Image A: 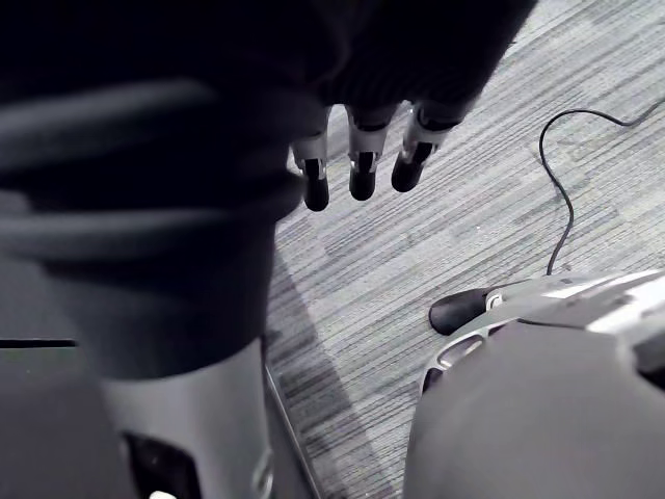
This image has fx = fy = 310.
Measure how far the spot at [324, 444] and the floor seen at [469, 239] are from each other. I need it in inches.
18.1 inches

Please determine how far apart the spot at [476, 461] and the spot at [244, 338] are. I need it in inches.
4.6 inches

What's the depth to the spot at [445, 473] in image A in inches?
5.3 inches

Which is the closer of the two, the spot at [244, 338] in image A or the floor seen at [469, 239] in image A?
the spot at [244, 338] in image A

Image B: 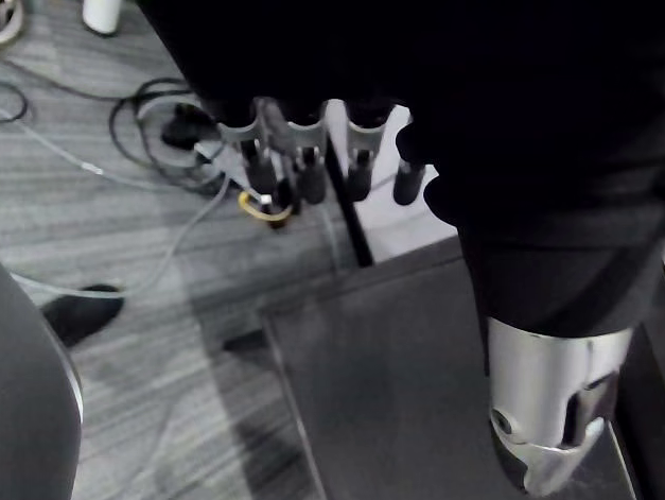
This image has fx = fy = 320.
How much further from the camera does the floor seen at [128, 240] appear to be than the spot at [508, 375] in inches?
19.8 inches

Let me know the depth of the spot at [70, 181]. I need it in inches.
21.4 inches

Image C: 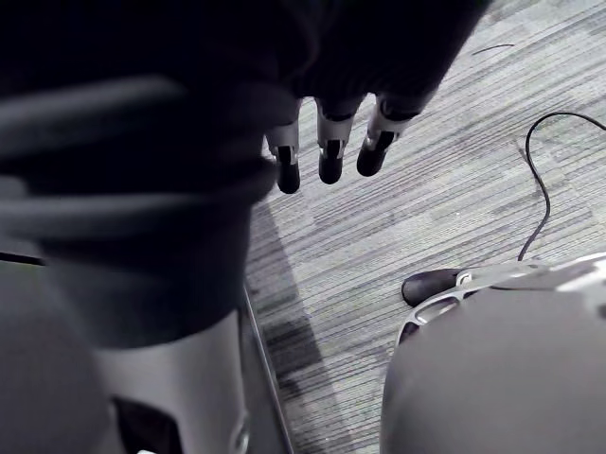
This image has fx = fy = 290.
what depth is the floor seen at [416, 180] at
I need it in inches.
23.9 inches

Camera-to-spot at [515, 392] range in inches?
4.5 inches

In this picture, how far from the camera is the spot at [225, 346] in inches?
2.8 inches

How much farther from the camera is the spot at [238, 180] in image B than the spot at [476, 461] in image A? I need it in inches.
22.4 inches

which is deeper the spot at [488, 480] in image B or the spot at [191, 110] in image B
the spot at [191, 110] in image B

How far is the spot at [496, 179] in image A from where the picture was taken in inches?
23.2 inches

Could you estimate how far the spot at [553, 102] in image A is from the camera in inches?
23.1 inches

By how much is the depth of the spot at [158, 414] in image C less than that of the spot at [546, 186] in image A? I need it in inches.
19.5 inches

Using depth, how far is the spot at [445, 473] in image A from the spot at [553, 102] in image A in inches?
27.9 inches

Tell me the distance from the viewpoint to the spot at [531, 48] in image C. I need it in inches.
23.5 inches

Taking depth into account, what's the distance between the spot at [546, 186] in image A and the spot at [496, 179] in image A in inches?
3.2 inches

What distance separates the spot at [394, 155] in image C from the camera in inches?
24.9 inches

